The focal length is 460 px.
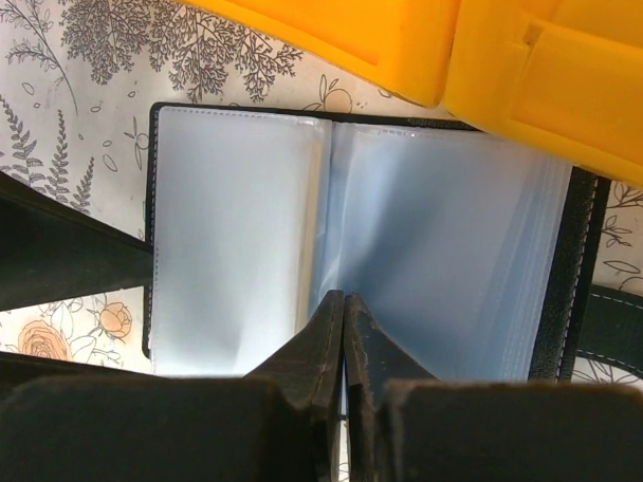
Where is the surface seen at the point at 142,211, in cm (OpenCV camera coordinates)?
(-7.4, -1.2, 19.5)

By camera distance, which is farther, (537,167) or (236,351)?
(236,351)

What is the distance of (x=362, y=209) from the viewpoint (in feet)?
0.475

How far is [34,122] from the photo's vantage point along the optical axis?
0.714 feet

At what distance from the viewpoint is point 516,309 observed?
0.408 ft

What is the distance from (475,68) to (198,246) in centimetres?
10.8

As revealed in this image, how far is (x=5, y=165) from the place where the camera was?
0.230m

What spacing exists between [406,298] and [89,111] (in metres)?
0.159

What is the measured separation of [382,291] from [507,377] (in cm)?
4.4

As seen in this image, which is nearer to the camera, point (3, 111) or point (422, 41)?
point (422, 41)

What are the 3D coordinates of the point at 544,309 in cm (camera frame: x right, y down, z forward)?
(6.1, 1.9, 12.1)

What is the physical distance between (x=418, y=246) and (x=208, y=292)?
0.244 feet

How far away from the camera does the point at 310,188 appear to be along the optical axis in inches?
5.76

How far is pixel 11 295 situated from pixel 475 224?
6.04 inches

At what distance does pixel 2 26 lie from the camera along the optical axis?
0.723 feet

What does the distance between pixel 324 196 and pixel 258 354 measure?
0.058 metres

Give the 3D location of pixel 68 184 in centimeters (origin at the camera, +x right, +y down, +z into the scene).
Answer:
(-11.4, -2.5, 21.2)

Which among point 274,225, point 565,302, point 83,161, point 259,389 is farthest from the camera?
point 83,161

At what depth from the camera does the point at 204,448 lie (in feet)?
0.102

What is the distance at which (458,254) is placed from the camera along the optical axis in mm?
132

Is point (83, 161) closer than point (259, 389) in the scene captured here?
No

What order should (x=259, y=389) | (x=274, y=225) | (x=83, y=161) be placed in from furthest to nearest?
(x=83, y=161) > (x=274, y=225) > (x=259, y=389)

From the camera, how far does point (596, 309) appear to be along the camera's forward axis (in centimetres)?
12.0
